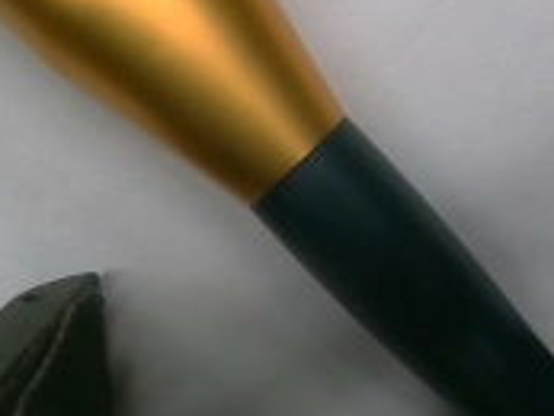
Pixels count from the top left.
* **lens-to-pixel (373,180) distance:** 2.8 inches.
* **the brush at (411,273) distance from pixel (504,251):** 1.4 inches.
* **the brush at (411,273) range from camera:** 2.8 inches.
